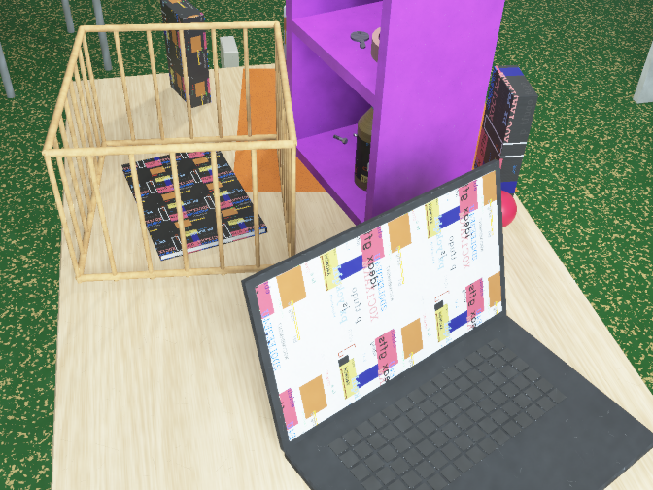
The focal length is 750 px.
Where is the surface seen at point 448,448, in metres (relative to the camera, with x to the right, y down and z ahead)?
(0.132, 0.220, 0.816)

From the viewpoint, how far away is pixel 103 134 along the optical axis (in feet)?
4.01

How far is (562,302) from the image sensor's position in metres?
1.00

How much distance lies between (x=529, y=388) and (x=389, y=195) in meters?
0.32

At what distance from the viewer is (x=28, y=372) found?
181.1cm

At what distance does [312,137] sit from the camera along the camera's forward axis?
124.9 centimetres

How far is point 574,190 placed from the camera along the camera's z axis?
2428mm

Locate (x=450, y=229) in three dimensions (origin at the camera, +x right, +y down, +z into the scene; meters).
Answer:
(0.141, -0.017, 0.857)

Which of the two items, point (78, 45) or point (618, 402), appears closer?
point (618, 402)

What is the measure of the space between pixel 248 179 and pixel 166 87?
326 mm

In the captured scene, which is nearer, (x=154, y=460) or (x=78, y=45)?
(x=154, y=460)

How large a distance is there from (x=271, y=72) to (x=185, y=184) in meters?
0.39

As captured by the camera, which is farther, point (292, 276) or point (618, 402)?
point (618, 402)

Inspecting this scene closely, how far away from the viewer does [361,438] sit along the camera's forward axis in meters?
0.82

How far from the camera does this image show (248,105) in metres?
1.22

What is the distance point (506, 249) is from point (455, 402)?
0.30 meters

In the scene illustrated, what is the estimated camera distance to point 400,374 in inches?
34.77
